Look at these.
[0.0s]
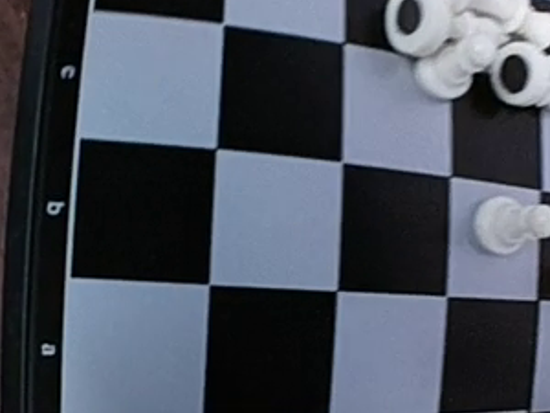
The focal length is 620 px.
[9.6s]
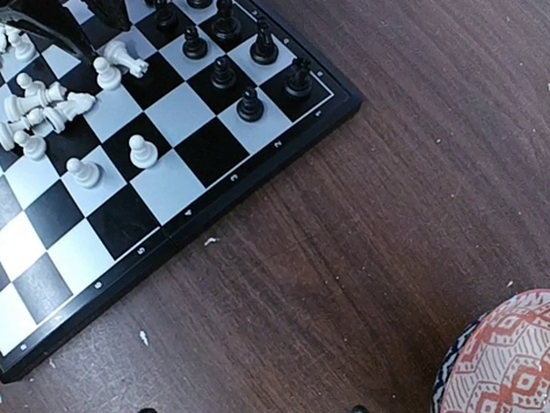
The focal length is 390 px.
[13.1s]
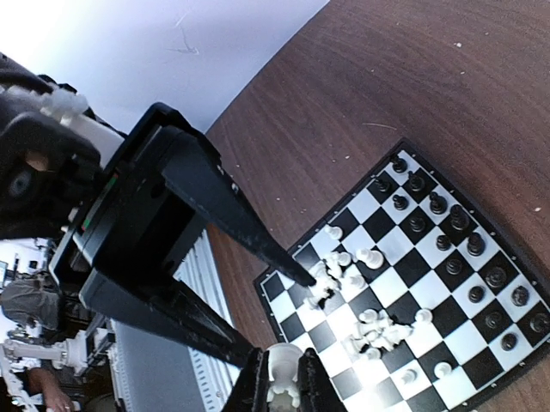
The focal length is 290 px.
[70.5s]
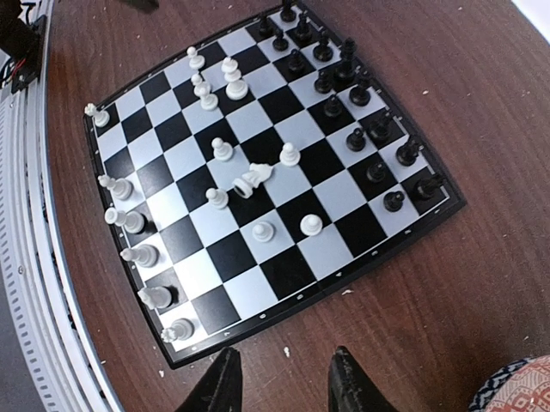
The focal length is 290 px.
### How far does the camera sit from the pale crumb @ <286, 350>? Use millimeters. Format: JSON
{"answer_mm": 215}

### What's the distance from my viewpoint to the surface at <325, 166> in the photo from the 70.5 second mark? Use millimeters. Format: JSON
{"answer_mm": 228}

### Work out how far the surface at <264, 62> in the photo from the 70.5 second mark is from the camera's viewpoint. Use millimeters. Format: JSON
{"answer_mm": 257}

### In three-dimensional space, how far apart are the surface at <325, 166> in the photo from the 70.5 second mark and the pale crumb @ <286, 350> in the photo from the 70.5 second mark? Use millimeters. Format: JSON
{"answer_mm": 152}

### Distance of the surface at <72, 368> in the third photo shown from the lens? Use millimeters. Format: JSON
{"answer_mm": 802}

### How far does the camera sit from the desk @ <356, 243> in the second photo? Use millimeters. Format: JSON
{"answer_mm": 228}

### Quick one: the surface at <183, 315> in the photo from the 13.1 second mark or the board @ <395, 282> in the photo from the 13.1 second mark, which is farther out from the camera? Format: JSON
{"answer": "board @ <395, 282> in the photo from the 13.1 second mark"}

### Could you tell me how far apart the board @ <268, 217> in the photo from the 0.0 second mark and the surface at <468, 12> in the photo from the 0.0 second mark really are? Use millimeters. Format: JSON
{"answer_mm": 76}

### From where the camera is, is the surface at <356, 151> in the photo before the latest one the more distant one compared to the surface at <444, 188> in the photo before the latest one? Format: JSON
{"answer": true}

